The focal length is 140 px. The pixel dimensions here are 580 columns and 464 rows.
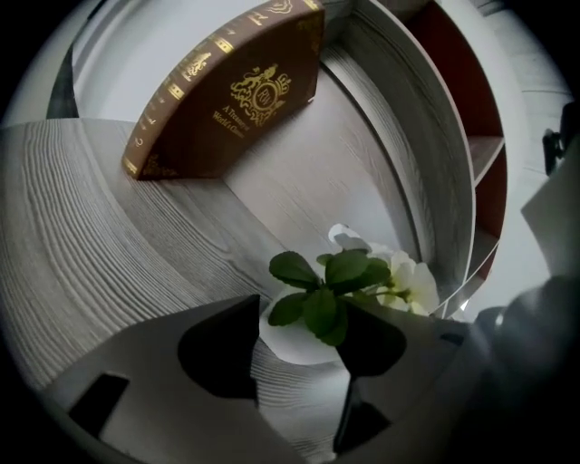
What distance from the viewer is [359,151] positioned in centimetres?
21.3

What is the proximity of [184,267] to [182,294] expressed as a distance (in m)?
0.02

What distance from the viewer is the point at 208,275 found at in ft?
0.36

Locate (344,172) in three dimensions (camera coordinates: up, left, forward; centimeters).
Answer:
(10.9, -9.8, 23.1)

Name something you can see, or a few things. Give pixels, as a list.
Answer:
- pot (299, 343)

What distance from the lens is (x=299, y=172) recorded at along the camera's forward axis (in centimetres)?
23.2

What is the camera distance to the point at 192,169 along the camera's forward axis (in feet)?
0.47

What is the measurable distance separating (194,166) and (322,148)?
199mm

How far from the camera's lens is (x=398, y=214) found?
0.26m

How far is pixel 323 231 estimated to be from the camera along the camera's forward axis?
283mm

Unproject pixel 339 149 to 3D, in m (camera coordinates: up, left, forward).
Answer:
(0.145, -0.085, 0.213)

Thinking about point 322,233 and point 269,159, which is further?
point 322,233

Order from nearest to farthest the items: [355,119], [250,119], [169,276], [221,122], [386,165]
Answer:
[169,276] < [221,122] < [250,119] < [355,119] < [386,165]

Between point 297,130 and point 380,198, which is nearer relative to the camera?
point 297,130

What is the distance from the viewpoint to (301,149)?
215 mm

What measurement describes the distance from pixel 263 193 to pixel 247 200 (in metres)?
0.03

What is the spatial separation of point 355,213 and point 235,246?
0.23m

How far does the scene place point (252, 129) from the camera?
16.1 centimetres
